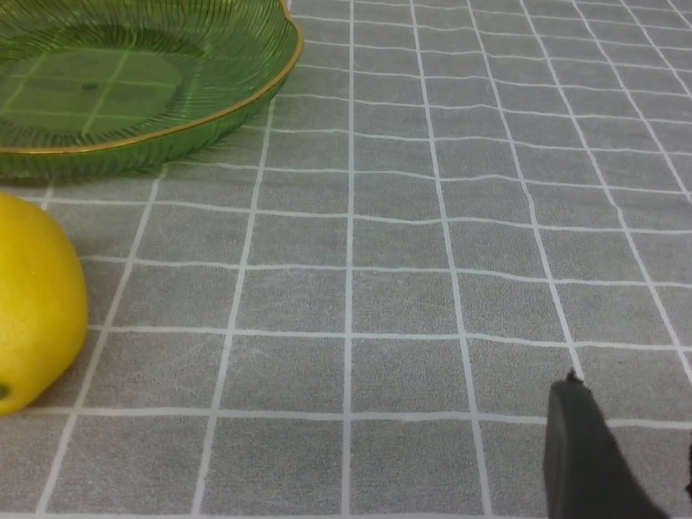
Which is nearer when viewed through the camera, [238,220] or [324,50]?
[238,220]

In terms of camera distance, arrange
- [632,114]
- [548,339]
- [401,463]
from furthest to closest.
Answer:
[632,114]
[548,339]
[401,463]

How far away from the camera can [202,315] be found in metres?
0.278

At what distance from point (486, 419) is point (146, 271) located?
0.159m

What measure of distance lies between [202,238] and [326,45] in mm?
213

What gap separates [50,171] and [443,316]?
0.633 ft

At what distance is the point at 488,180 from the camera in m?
0.356

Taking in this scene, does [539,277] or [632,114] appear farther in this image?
[632,114]

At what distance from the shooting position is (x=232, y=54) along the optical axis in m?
0.434

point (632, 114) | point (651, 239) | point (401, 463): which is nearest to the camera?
point (401, 463)

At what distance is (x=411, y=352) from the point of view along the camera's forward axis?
10.51 inches

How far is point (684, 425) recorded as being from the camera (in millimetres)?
247

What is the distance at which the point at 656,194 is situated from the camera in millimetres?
354

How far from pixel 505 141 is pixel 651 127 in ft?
0.330

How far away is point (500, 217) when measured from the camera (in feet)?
1.097

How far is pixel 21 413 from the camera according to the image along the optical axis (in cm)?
24.0

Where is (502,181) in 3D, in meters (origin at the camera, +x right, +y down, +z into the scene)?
(0.087, -0.043, 0.357)

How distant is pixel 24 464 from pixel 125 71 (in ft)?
0.910

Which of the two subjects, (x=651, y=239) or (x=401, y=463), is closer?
(x=401, y=463)

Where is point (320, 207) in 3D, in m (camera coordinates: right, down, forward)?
(-0.013, -0.026, 0.332)

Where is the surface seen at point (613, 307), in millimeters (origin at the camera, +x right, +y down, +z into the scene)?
(122, 22, 291)

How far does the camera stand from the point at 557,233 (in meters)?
0.327

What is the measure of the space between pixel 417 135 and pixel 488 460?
0.212m
